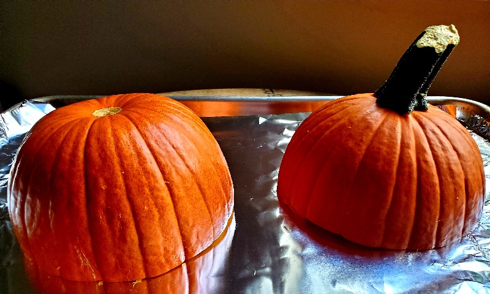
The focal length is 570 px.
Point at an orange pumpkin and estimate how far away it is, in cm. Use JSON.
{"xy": [118, 189], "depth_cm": 42.6}
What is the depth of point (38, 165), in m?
0.432
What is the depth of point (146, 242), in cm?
43.7
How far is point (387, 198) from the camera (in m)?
0.465
